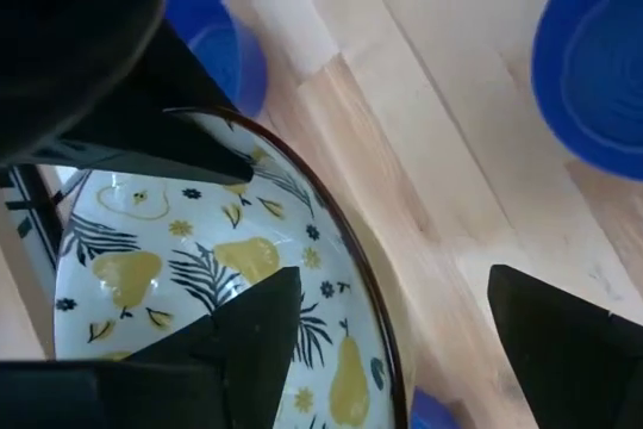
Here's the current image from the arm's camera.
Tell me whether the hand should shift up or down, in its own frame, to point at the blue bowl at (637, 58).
up

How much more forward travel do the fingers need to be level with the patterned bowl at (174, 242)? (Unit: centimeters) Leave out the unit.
5.9

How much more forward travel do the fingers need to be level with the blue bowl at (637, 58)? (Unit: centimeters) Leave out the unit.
14.6

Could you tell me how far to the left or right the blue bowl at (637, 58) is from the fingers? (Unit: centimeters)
15.0 to the right

